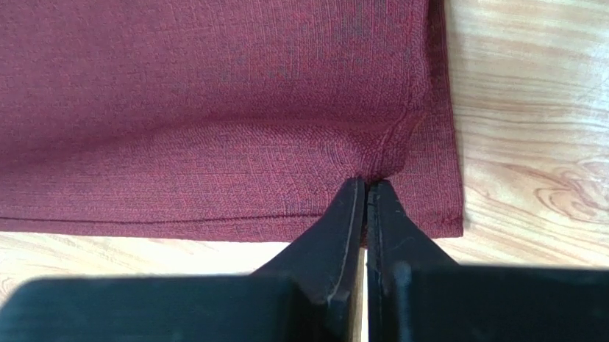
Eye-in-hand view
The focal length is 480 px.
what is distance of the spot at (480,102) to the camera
0.178 metres
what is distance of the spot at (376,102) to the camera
0.196 metres
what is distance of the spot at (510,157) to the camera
0.182 metres
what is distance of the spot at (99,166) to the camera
0.270 metres
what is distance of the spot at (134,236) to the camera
0.288 metres
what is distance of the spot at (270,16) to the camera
0.201 metres
